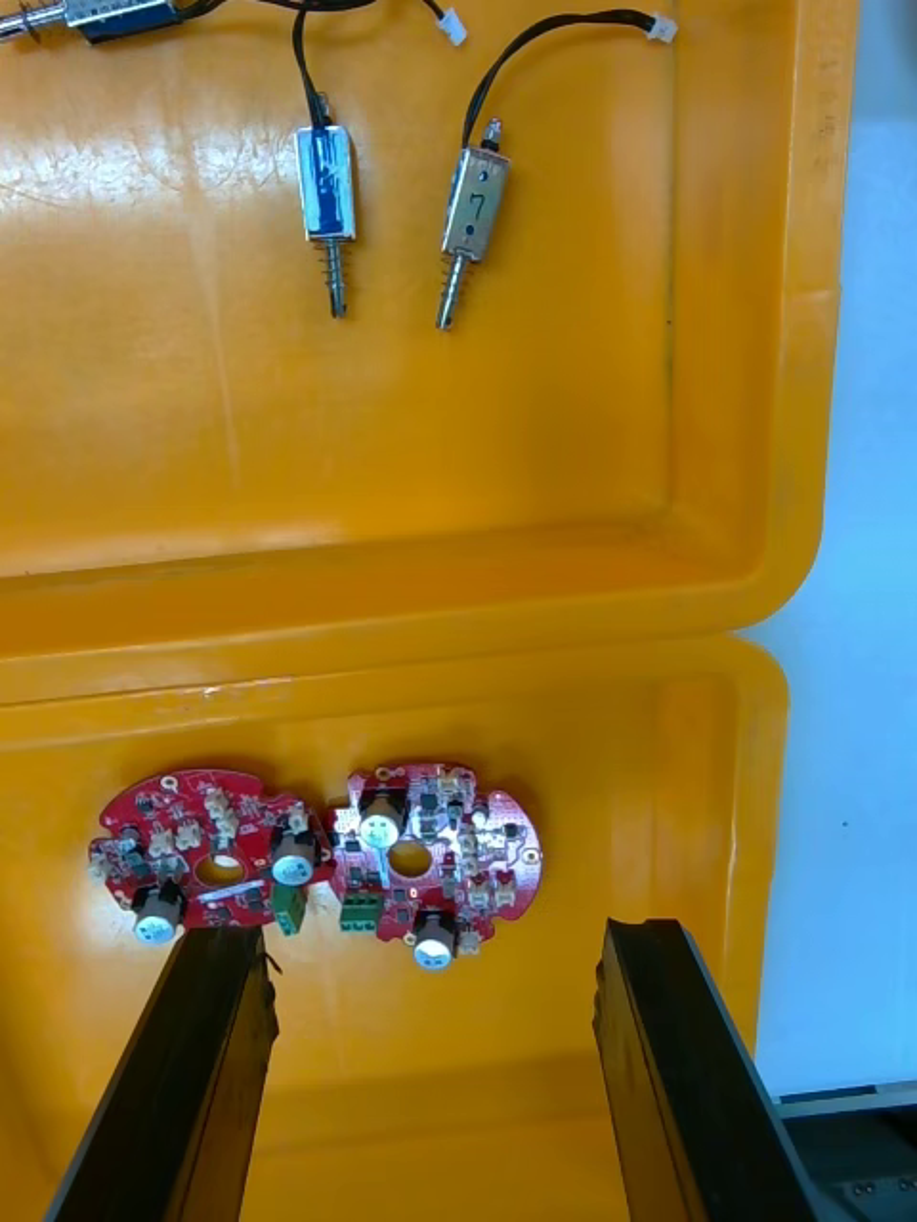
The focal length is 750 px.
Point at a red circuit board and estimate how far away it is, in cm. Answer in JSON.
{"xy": [478, 860], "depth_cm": 30.4}
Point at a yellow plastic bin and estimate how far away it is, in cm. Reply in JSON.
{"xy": [640, 375], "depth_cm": 25.8}
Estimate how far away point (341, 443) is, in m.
0.26
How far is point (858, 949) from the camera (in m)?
0.35
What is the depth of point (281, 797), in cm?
29.0
